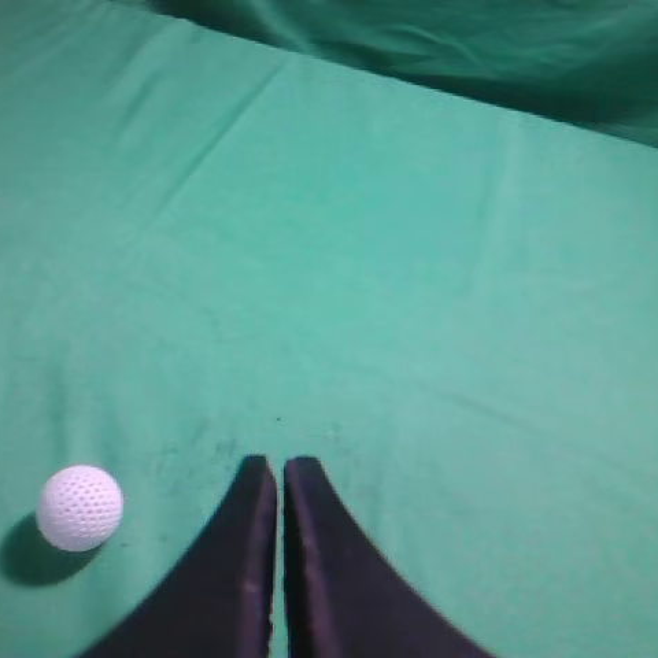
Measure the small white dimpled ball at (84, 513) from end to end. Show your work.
Physical size ≈ 3.8 cm
Opposite edges: (50, 479), (108, 537)
Size in pixels = √((108 − 50)² + (537 − 479)²) = 82 px
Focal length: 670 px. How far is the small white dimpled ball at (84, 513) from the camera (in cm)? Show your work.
Distance = focal length × physical size ÷ size in pixels = 670 × 3.8 ÷ 82 = 31.0 cm
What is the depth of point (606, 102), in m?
0.629
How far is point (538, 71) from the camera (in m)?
0.637
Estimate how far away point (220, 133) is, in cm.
57.7
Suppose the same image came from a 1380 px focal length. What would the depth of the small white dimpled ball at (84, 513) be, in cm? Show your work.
Distance = focal length × physical size ÷ size in pixels = 1380 × 3.8 ÷ 82 = 64.0 cm
